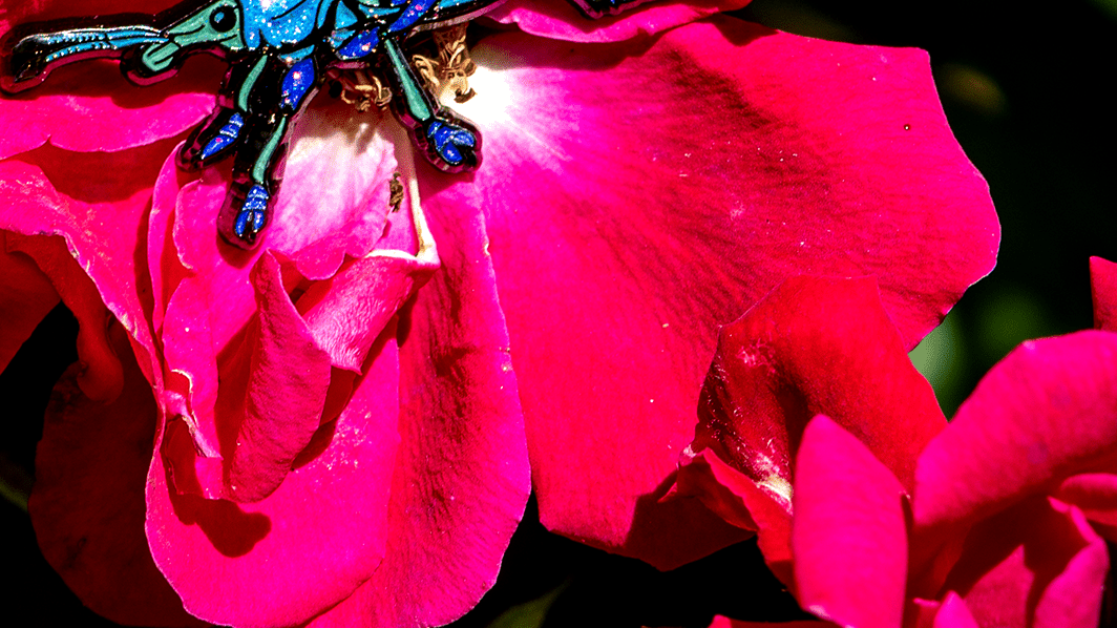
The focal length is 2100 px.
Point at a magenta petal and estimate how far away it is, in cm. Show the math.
Position in the image: (698, 225)
Edges: (512, 349), (926, 67)
Apparent size = √((926 - 512)² + (349 - 67)²) = 501 px
Real size ≈ 3.0 cm
Distance from the camera = focal length · real size / apparent size = 2100 · 3.0 / 501 = 12.6 cm
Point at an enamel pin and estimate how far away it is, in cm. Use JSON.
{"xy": [350, 22], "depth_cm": 11.9}
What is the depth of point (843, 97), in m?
0.12
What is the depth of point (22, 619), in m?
0.16
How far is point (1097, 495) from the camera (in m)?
0.11
